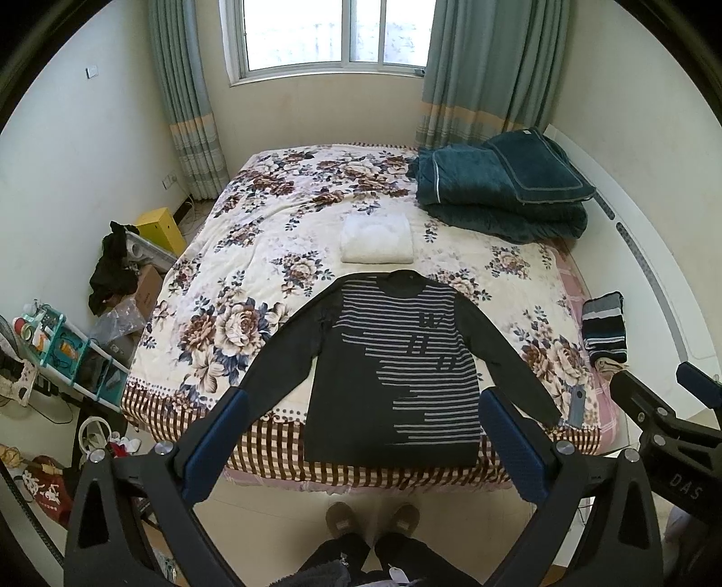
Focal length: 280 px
Camera distance of the surface at column 265, row 497, in millimetres? Format: JSON
Answer:
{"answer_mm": 921}
how far away is the surface at column 301, row 110 from the camera in this shot
In millimetres, please. Format: JSON
Answer:
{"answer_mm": 1511}
Say the depth of the surface at column 229, row 205. In millimetres, please. Format: JSON
Answer:
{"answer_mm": 1212}
The surface at column 539, row 322 or the surface at column 506, row 97: which one is farther away from the camera? Format: JSON
Answer:
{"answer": "surface at column 506, row 97"}
What depth would a depth sensor at the camera report for the surface at column 334, row 207, in millimetres? Format: JSON
Answer:
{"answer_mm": 1183}
